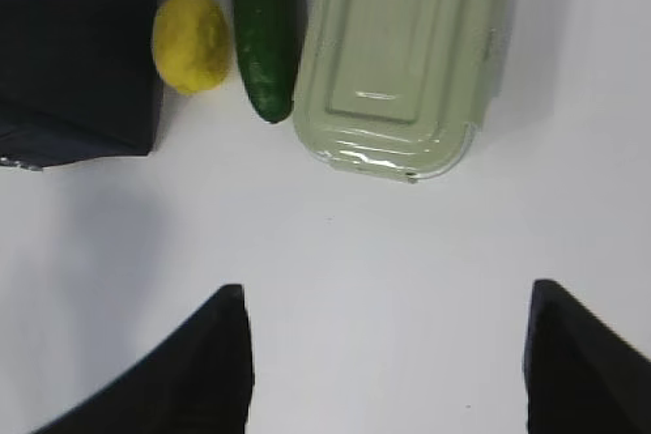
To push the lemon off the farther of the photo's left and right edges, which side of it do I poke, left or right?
Left
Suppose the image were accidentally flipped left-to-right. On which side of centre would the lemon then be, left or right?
Right
